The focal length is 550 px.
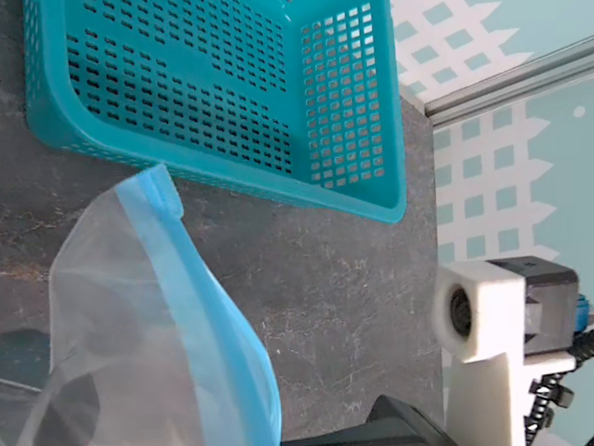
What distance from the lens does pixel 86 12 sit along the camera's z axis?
431 millimetres

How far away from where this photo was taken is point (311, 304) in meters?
0.569

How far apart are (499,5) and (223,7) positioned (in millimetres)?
369

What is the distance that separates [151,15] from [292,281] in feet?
0.825

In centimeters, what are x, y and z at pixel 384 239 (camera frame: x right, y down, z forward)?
(11.4, 2.5, 70.6)

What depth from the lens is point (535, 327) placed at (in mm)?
200

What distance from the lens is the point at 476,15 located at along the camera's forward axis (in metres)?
0.740

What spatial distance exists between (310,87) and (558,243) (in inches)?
16.02

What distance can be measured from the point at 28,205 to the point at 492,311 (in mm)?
303

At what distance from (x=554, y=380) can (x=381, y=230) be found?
49.5 centimetres

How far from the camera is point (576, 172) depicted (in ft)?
2.507

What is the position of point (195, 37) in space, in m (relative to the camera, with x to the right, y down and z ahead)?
(-0.088, -0.147, 0.513)

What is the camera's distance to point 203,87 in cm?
50.9

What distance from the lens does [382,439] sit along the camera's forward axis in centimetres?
21.2

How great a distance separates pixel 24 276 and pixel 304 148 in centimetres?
31.9

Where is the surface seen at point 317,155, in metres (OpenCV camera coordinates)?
(0.023, -0.061, 0.590)

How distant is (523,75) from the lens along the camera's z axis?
0.826 meters

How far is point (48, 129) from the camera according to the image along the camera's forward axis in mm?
363
